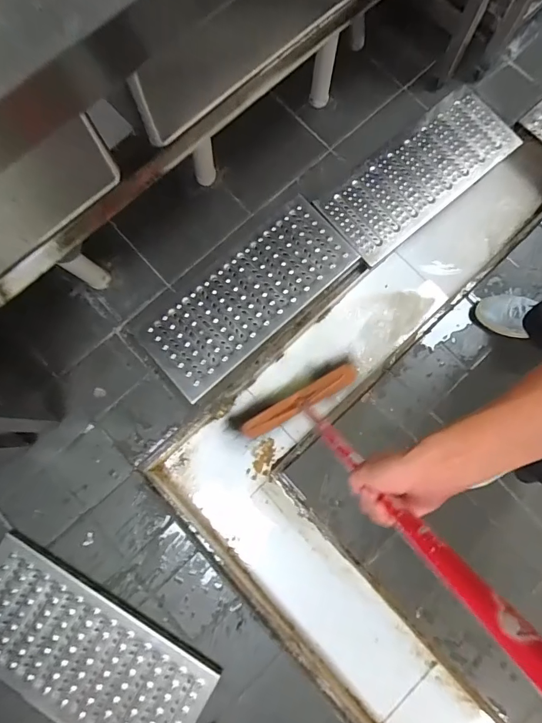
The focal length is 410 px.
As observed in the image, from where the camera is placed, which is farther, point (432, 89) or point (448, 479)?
point (432, 89)

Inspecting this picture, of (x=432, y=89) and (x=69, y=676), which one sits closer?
(x=69, y=676)

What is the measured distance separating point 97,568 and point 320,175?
1.099m

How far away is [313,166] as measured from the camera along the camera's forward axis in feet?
3.609

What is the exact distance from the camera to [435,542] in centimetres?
32.7

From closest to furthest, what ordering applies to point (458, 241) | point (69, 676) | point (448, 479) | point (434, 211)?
point (448, 479), point (69, 676), point (434, 211), point (458, 241)

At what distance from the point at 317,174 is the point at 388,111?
0.272 metres

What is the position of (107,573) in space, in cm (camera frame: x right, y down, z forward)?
(-36.4, 47.5, 93.9)

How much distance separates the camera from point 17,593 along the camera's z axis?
912mm

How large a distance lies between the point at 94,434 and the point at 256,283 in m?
0.539

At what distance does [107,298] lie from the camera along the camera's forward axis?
1051 millimetres

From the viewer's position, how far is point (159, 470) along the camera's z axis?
108.1cm

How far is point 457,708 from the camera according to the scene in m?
0.985

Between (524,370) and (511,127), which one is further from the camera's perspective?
(511,127)

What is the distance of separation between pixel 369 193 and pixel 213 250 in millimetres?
435

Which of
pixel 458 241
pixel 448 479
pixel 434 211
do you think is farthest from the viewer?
pixel 458 241

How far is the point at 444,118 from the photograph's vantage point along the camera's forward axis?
108.9 cm

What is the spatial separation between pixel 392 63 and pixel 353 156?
0.936 feet

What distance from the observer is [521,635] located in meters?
0.224

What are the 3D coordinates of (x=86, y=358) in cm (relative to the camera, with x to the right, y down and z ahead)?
(-44.9, -0.8, 101.3)

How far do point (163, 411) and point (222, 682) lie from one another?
1.960ft

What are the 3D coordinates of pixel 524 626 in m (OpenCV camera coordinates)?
(0.141, 0.148, 0.230)

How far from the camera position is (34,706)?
0.876 m
